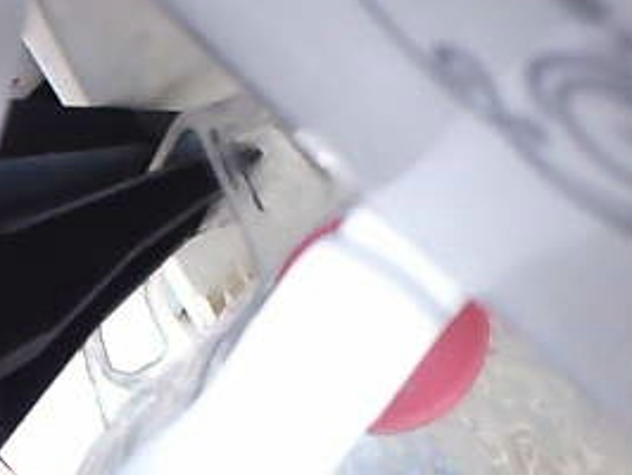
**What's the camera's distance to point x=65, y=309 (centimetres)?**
15.0

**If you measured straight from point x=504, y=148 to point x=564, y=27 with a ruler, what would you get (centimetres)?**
1.4

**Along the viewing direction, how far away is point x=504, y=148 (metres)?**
0.062

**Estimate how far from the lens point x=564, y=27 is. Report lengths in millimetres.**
49

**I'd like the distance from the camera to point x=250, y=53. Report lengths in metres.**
0.081

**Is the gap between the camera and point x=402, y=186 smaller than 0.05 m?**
no

